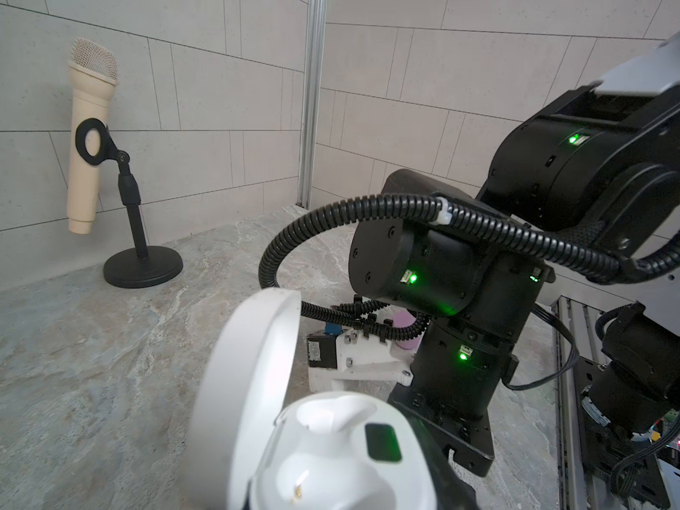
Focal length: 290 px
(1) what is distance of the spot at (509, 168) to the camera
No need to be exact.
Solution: 18 centimeters.
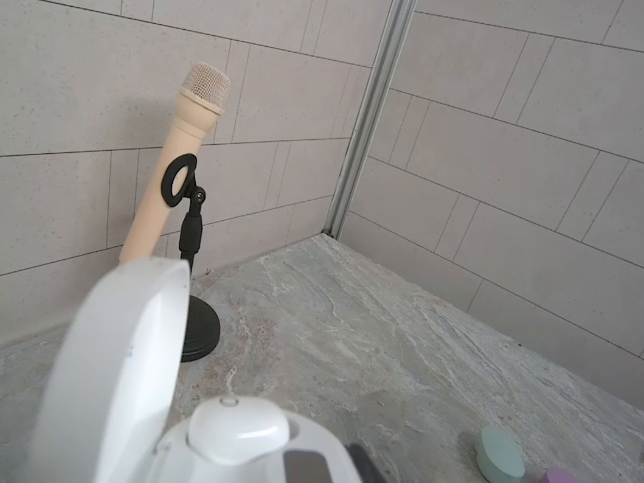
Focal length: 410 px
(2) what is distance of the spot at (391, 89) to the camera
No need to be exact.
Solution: 85 centimeters.
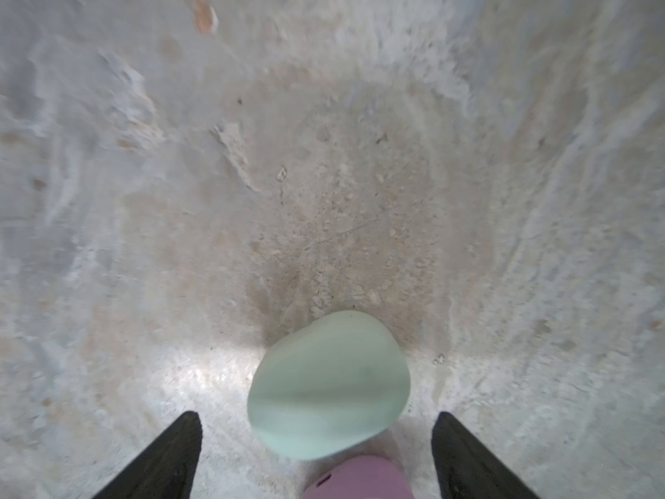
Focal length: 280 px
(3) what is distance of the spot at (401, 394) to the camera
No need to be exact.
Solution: 9 centimeters.
